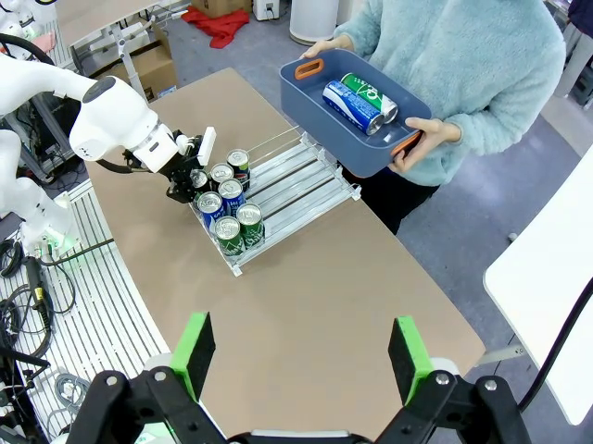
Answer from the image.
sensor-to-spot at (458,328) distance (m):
0.713
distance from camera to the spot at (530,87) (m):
0.517
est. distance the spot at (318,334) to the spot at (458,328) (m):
0.342
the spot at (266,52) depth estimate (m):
2.446
